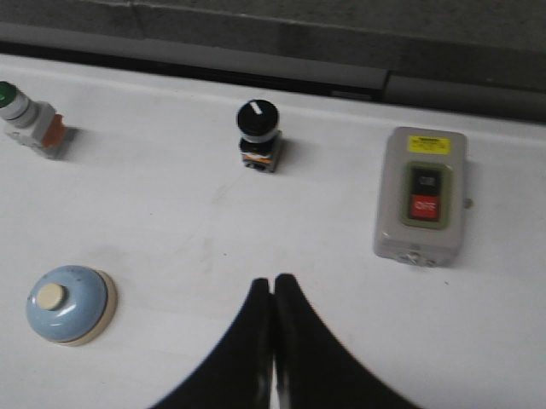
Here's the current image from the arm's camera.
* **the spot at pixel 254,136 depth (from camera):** 33.3 centimetres
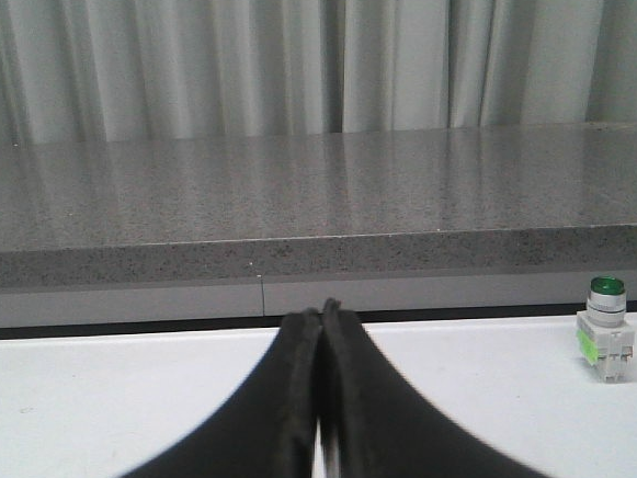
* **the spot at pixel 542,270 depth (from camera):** 53.0 centimetres
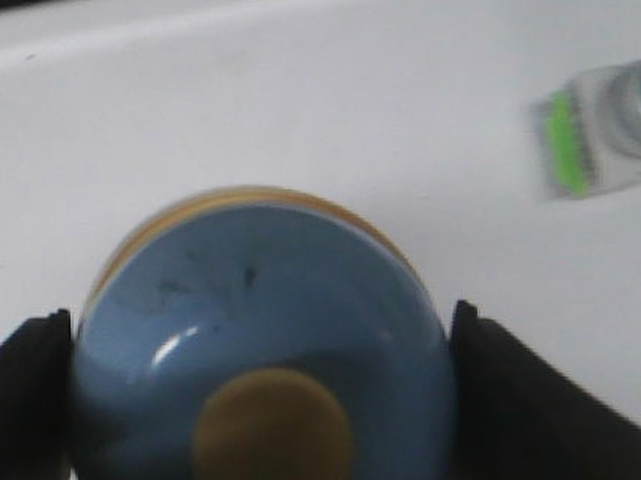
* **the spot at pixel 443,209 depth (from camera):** 26.8 centimetres
